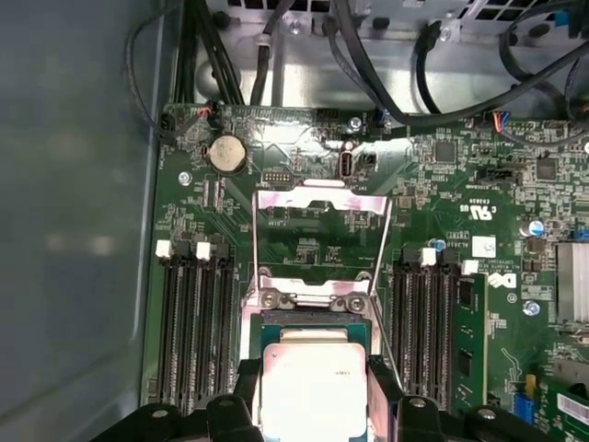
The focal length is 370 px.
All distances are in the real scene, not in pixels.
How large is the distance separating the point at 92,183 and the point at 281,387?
0.112 metres

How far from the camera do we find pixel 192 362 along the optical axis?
196 millimetres

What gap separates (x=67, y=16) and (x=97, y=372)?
0.140 metres

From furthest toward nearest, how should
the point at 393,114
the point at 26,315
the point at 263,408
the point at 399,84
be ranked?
the point at 399,84
the point at 393,114
the point at 263,408
the point at 26,315

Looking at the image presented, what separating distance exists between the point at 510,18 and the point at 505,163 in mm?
91

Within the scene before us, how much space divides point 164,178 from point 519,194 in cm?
20.1

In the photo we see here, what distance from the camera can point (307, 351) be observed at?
150 mm

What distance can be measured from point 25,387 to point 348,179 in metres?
0.164

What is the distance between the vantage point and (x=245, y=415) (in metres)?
0.099

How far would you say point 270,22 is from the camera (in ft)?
0.725

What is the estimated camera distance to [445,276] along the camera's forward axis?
0.194 metres

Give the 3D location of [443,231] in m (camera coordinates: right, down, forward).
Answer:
(0.084, 0.004, 0.203)

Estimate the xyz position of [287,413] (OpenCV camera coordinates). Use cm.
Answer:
(-0.2, 7.7, 14.7)

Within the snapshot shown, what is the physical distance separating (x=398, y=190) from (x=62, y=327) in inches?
6.73

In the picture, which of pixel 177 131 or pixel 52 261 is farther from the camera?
pixel 177 131

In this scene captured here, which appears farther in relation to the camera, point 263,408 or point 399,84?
point 399,84

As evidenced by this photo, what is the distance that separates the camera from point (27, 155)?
11.0 centimetres

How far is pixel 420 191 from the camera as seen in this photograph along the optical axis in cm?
20.5

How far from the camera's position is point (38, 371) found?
0.120m

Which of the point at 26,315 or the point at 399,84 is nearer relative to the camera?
the point at 26,315

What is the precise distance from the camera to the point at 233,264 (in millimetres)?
199

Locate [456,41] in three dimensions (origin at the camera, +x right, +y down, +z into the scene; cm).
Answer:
(10.3, -11.5, 22.7)

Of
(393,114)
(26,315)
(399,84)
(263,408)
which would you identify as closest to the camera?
(26,315)
